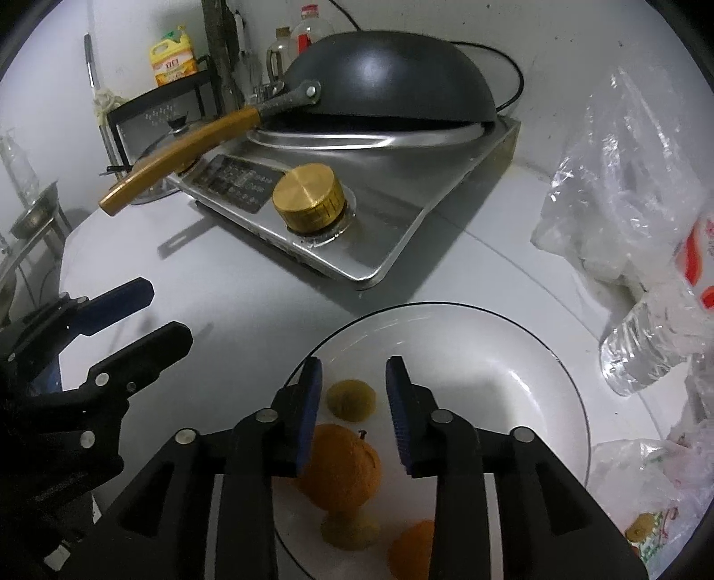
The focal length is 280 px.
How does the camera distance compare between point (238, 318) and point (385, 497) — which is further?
point (238, 318)

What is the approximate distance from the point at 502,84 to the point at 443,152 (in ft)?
1.025

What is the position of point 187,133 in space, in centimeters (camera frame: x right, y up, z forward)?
(-33.0, 31.3, 40.5)

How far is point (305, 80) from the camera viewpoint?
0.739 ft

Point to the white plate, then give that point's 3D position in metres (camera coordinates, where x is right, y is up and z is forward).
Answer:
(513,352), at (0.099, -0.038, 0.145)

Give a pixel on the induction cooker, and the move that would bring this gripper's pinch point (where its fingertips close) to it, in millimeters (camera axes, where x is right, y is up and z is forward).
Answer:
(379, 232), offset (13, 69, 18)

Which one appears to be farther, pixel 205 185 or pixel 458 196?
pixel 458 196

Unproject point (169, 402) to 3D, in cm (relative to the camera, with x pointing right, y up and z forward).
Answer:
(-13.4, -8.1, 15.6)

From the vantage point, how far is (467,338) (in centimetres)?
15.8

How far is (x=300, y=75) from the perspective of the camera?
0.234m

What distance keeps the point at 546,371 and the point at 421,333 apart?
85mm

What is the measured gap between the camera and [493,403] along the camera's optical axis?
0.143 m

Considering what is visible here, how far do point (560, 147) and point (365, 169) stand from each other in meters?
0.396

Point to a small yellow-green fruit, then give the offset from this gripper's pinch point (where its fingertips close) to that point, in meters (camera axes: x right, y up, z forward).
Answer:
(350,398), offset (-0.002, -0.021, 0.011)

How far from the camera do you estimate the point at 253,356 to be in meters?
0.182

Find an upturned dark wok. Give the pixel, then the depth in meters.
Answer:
(393, 76), 0.206 meters

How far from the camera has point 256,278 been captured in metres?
0.229

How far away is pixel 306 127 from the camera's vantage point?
22.1cm

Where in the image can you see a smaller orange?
(413, 549)

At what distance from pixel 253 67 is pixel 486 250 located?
86.0cm

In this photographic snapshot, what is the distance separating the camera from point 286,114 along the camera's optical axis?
0.802ft

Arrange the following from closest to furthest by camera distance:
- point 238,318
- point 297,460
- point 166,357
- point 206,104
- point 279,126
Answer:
point 297,460 < point 166,357 < point 238,318 < point 279,126 < point 206,104
